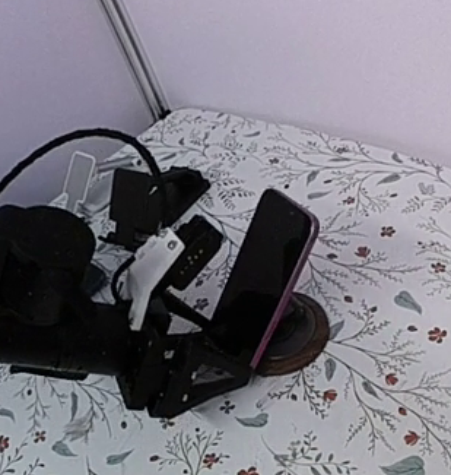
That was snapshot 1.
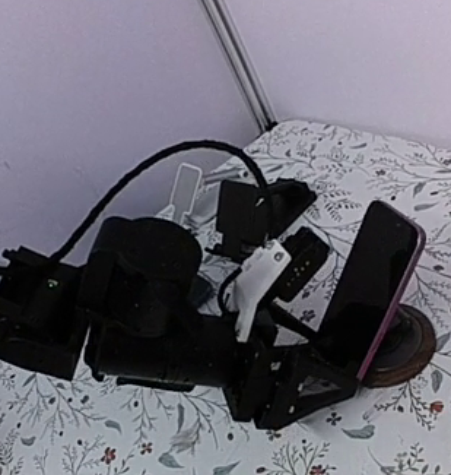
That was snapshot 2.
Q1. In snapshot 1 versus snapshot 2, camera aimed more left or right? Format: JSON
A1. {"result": "right"}

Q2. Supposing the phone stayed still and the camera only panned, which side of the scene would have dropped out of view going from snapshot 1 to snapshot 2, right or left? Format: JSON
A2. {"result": "right"}

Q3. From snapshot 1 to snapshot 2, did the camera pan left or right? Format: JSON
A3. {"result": "left"}

